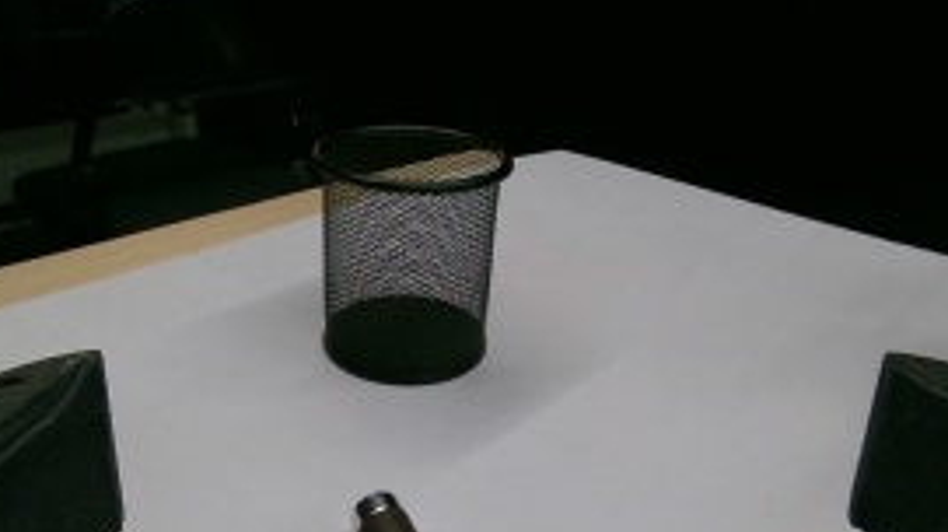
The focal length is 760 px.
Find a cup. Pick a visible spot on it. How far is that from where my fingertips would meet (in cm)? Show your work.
Where the fingertips would meet: at (505, 391), depth ≈ 11.2 cm
Cup: at (418, 316), depth ≈ 34.3 cm
Forward = object depth - fingertip depth = 34.3 - 11.2 = 23.1 cm
Right of the fingertips ≈ -1.9 cm
Down from the fingertips ≈ -3.0 cm
Total distance = √(forward² + right² + down²) = √(23.1² + (-1.9)² + (-3.0)²) = 23.4 cm
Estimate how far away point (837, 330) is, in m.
0.435
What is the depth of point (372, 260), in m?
0.331
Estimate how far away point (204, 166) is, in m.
1.311
